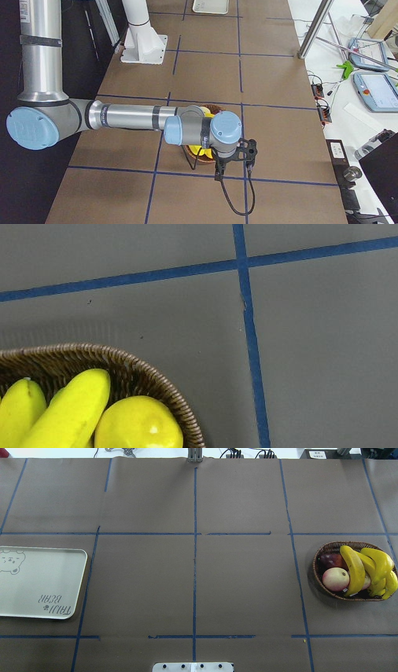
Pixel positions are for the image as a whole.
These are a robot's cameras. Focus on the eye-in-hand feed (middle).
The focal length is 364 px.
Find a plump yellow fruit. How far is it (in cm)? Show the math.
Pixel: (137, 440)
Opposite edges: (94, 439), (183, 439)
Apparent span = 183 - 94 = 89 px
Physical span ≈ 7.1 cm
Depth = focal length * physical span / apparent span = 364 * 7.1 / 89 = 29.0 cm
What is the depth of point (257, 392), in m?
0.35
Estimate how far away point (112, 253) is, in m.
0.37
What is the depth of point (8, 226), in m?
0.38
